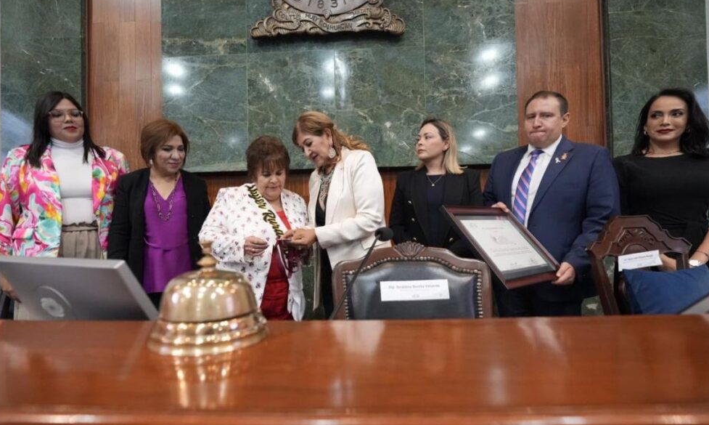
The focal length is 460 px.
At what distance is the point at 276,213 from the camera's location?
7.16ft

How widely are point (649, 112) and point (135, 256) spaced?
262 centimetres

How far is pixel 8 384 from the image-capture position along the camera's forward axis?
0.60 meters

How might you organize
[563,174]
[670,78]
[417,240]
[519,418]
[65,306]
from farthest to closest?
[670,78] > [417,240] > [563,174] > [65,306] > [519,418]

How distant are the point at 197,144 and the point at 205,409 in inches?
137

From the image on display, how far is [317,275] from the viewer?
240 cm

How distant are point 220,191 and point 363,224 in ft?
2.31

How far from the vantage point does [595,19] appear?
3531 mm

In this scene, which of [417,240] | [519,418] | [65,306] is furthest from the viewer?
[417,240]

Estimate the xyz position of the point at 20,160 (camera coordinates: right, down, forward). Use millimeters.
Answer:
(-1668, -257, 2321)

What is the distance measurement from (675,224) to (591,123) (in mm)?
1607

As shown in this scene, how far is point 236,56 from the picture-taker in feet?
12.1

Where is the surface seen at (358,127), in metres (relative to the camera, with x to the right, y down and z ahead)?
(0.03, -0.66, 3.62)

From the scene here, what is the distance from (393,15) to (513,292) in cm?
243

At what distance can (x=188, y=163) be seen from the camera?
12.3 ft

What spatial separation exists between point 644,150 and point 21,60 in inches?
179

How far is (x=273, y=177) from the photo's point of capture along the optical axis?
7.14ft

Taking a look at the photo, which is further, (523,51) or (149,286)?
(523,51)

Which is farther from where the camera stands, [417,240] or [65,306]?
[417,240]

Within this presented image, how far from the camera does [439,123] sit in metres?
2.58

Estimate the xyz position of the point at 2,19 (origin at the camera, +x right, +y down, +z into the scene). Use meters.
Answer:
(-2.90, -1.59, 3.83)

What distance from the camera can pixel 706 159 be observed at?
221 cm
